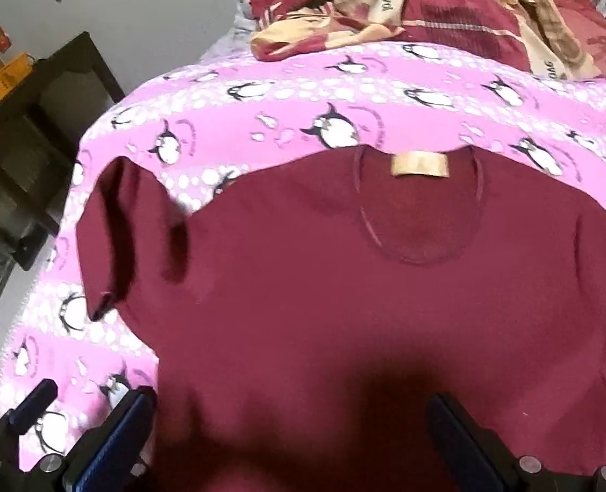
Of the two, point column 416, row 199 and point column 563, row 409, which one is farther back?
Point column 416, row 199 is the more distant one.
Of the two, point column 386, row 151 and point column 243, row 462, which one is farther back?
Point column 386, row 151 is the more distant one.
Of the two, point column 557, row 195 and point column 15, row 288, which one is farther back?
Point column 15, row 288 is the more distant one.
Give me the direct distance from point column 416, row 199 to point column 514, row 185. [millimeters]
Close to 83 millimeters.
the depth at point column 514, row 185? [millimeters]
Its depth is about 222 millimeters.
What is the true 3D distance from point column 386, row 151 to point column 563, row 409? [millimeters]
Looks like 244 millimeters.
